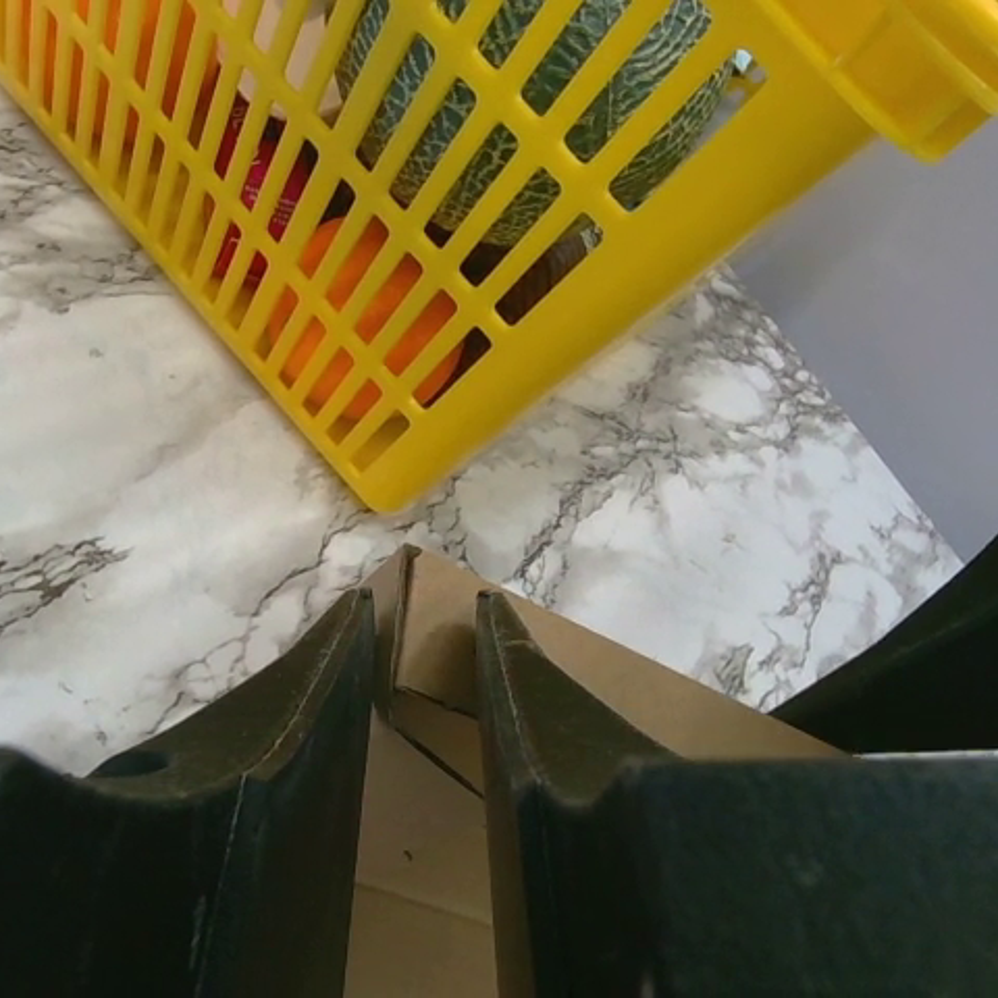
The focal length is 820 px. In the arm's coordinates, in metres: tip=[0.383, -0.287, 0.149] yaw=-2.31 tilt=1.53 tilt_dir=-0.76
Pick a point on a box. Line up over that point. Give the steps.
Box: pixel (423, 863)
Where the gripper would land: (423, 611)
Error right in the image ≈ 0.013 m
Error up in the image ≈ -0.038 m
Image right, in the arm's axes = (cos(yaw), sin(yaw)) = (cos(-2.31), sin(-2.31)) = (-0.674, -0.739)
Image up, in the arm's axes = (-sin(yaw), cos(yaw)) = (0.739, -0.674)
Move = error right * image right + error up * image up = 0.013 * (-0.674, -0.739) + (-0.038) * (0.739, -0.674) = (-0.037, 0.016) m
Target = tip + move = (0.383, -0.287) + (-0.037, 0.016) = (0.346, -0.271) m
Distance to move = sqrt((-0.037)^2 + 0.016^2) = 0.040 m
Already lined up (within 0.02 m)? 0.040 >= 0.02, so no
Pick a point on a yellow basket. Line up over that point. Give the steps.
Yellow basket: pixel (853, 71)
Where the gripper would land: (423, 611)
Error right in the image ≈ 0.035 m
Error up in the image ≈ 0.075 m
Image right, in the arm's axes = (cos(yaw), sin(yaw)) = (cos(-2.31), sin(-2.31)) = (-0.674, -0.739)
Image up, in the arm's axes = (-sin(yaw), cos(yaw)) = (0.739, -0.674)
Move = error right * image right + error up * image up = 0.035 * (-0.674, -0.739) + 0.075 * (0.739, -0.674) = (0.032, -0.076) m
Target = tip + move = (0.383, -0.287) + (0.032, -0.076) = (0.415, -0.363) m
Distance to move = sqrt(0.032^2 + (-0.076)^2) = 0.082 m
Already lined up (within 0.02 m)? 0.082 >= 0.02, so no
